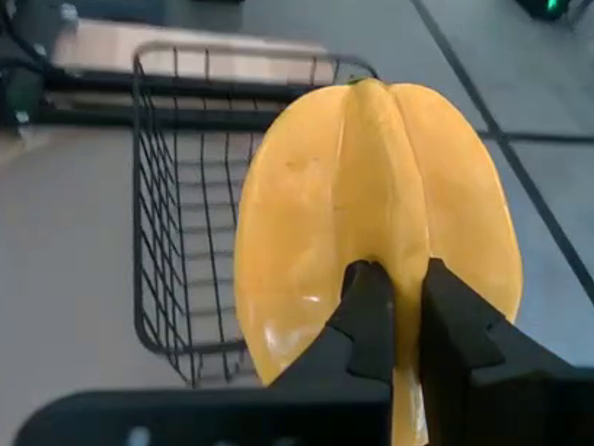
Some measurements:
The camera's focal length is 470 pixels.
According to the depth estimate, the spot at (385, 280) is 94 millimetres from the camera.
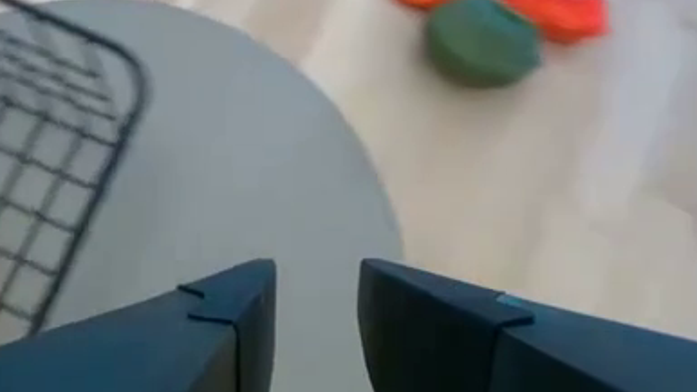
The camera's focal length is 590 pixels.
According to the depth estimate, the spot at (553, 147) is 414 millimetres from the camera.
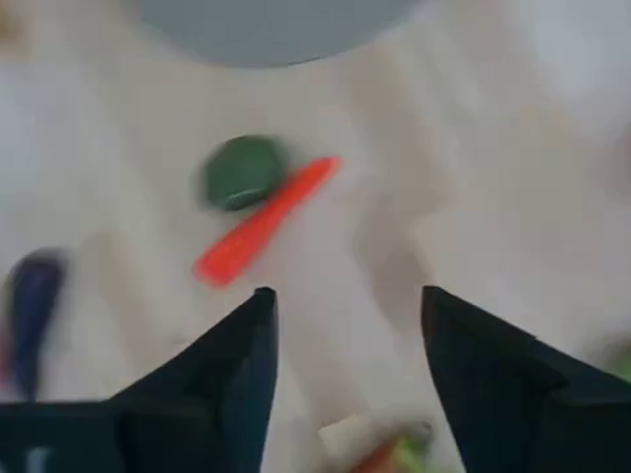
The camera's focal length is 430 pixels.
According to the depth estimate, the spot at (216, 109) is 359 millimetres from the camera.
